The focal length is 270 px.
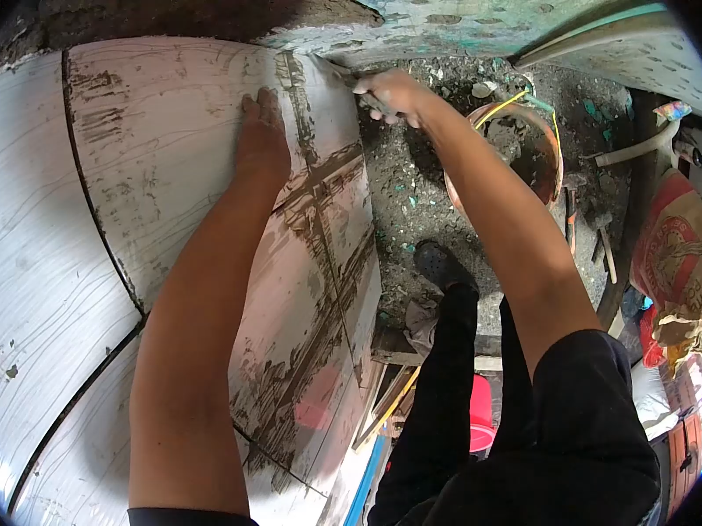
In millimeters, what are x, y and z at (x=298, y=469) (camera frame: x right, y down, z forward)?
(-99, 411, 416)

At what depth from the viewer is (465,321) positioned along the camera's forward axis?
0.672 meters

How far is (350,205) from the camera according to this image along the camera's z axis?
65.4 cm

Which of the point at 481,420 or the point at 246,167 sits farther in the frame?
the point at 481,420

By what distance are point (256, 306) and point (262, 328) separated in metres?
0.034

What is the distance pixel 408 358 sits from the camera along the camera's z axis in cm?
95.4

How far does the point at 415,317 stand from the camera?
0.942 m

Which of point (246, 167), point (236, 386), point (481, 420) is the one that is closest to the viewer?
point (246, 167)

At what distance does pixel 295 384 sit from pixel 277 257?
0.223 m

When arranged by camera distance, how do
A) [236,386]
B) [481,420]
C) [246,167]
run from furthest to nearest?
[481,420] > [236,386] > [246,167]

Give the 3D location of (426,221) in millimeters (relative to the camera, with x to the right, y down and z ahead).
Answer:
(232, -128, 801)

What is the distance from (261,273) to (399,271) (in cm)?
65.4

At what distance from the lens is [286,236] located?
0.396 meters

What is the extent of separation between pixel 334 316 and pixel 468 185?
1.344 feet

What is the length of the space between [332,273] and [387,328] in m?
0.592

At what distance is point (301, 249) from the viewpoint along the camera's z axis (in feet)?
1.442

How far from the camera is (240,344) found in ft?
0.986

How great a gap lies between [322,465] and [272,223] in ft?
1.898

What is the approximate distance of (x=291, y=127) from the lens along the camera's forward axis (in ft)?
1.261

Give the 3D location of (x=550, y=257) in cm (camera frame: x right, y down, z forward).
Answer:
(18.3, -0.5, 19.7)

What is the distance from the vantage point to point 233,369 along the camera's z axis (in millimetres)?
288
